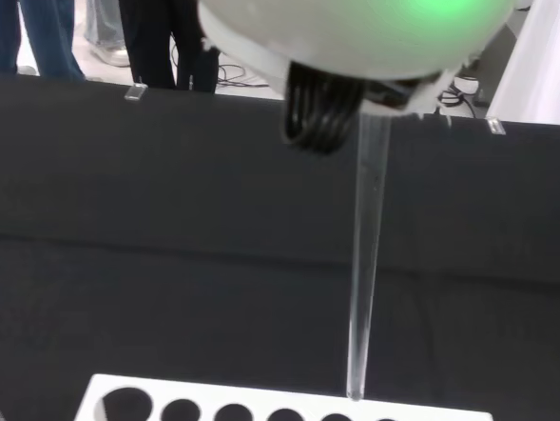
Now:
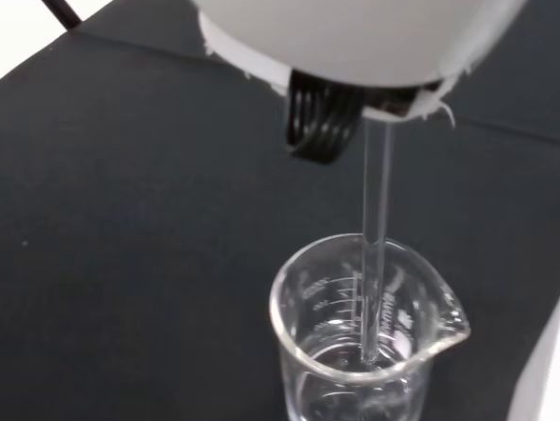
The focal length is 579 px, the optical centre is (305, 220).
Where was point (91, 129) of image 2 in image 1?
out of view
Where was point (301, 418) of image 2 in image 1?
out of view
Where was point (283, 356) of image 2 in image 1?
out of view
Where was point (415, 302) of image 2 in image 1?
out of view
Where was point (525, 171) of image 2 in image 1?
[134, 280]
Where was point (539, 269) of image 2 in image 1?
[135, 358]
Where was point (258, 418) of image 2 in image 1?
out of view
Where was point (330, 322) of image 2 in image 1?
out of view
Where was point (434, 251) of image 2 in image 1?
[49, 363]
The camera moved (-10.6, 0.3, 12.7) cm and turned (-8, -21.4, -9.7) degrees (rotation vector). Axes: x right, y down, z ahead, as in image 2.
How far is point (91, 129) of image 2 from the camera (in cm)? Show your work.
Same point in image 1: out of view, so can't triangulate
Depth by eye ~ 45.4 cm
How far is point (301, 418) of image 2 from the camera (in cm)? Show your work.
Same point in image 1: out of view, so can't triangulate
Depth by eye ~ 25.0 cm
